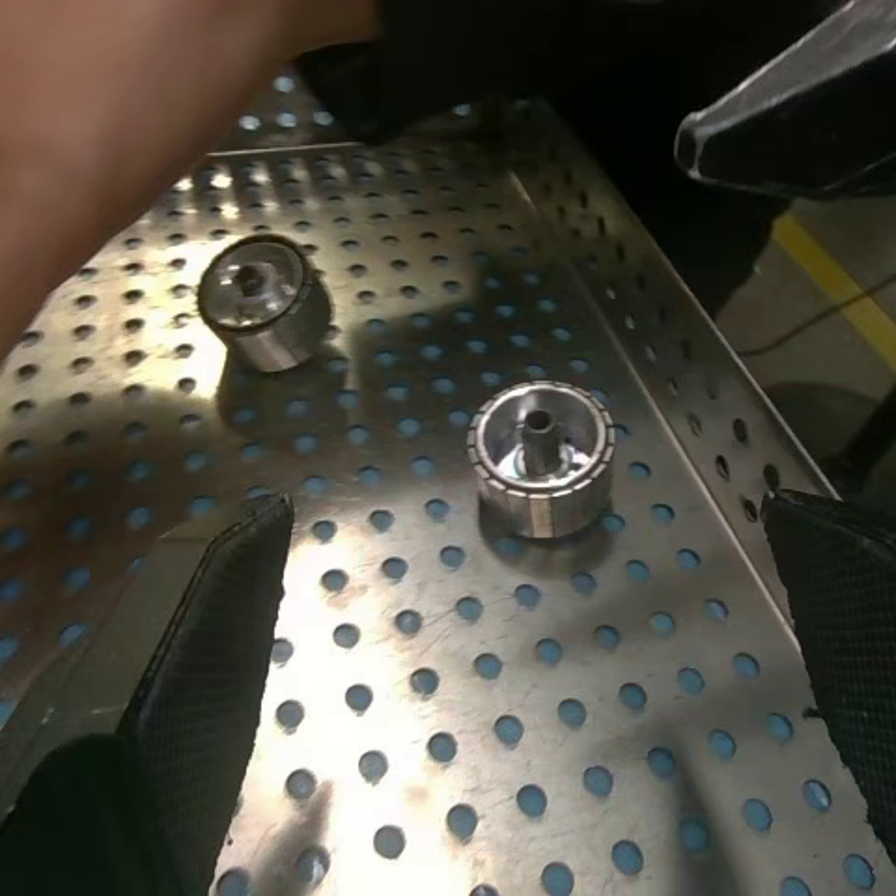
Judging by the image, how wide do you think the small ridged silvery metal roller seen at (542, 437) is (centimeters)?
3.4
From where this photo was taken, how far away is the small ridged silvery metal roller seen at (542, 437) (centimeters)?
17.5
